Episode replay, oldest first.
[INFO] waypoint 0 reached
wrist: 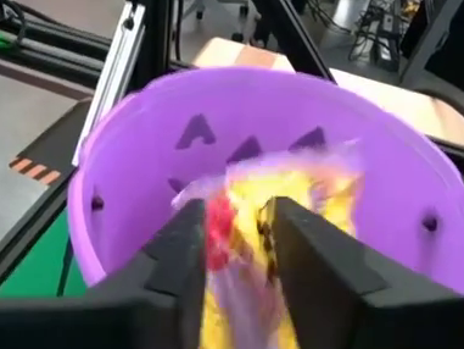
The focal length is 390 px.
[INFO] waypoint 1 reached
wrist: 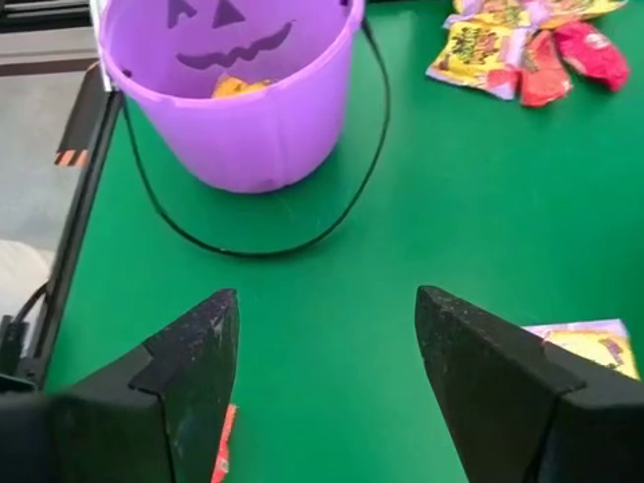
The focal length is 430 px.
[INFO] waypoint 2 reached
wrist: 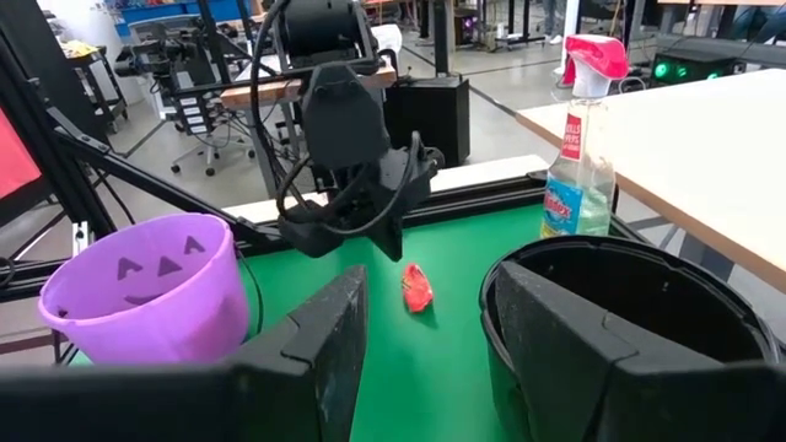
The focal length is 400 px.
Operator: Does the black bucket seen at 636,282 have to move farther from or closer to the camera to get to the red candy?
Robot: farther
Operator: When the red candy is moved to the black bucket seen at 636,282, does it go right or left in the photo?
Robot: right
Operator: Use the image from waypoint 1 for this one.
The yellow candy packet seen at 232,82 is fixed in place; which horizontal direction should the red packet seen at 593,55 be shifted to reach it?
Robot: left
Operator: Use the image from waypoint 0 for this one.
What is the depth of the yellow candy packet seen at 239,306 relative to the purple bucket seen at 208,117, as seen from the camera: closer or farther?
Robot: closer
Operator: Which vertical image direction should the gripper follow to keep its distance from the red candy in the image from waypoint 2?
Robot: up
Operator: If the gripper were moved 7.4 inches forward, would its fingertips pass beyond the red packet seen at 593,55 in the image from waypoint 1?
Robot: No
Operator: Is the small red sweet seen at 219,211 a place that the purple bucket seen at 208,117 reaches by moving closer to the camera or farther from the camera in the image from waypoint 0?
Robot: closer
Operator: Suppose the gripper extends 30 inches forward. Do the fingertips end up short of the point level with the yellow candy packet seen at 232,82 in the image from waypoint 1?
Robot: No
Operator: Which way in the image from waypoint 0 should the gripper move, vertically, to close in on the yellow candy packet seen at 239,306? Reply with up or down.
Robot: down
